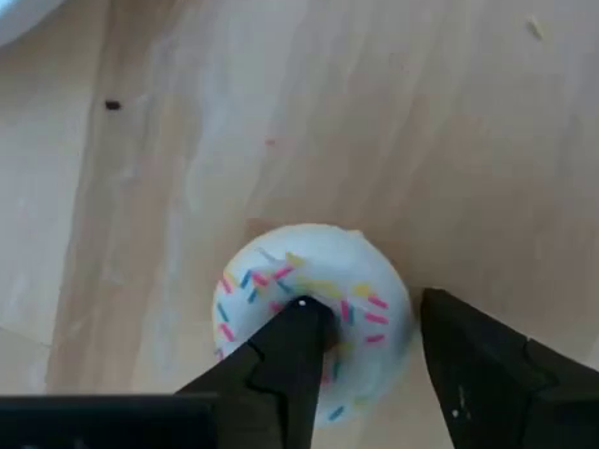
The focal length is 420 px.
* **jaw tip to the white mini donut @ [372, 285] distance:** 1.2 centimeters
